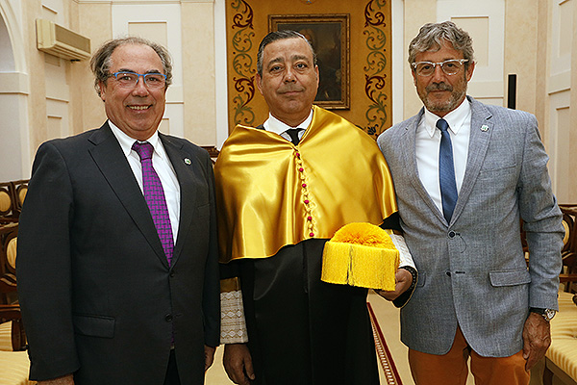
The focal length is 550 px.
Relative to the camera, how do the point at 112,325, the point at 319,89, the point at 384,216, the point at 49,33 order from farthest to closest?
the point at 319,89 > the point at 49,33 > the point at 384,216 > the point at 112,325

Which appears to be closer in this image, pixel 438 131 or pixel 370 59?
pixel 438 131

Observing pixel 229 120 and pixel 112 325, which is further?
pixel 229 120

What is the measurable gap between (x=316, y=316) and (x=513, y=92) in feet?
18.6

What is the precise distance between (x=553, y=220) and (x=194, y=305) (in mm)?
1332

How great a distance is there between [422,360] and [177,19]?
21.5 feet

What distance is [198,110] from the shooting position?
25.1 feet

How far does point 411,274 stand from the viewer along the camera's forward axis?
75.4 inches

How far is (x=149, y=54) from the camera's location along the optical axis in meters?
1.80

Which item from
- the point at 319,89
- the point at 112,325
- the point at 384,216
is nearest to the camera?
the point at 112,325

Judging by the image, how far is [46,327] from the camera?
158cm

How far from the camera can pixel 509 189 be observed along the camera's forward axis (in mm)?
1978

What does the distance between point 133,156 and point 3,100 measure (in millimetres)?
5189

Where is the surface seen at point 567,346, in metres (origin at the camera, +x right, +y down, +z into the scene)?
(1.45, 0.80, 2.84)

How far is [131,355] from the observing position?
167 cm

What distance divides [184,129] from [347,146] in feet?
19.1

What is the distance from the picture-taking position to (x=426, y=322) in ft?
6.72

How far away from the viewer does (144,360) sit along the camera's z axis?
1.68m

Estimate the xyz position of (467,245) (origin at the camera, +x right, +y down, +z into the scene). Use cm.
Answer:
(64, 19, 197)

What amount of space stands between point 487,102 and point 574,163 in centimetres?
203

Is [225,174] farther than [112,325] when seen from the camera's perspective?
Yes

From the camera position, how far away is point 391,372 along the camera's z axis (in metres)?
3.68

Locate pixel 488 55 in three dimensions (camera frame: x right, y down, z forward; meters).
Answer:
(2.74, -1.88, 7.53)
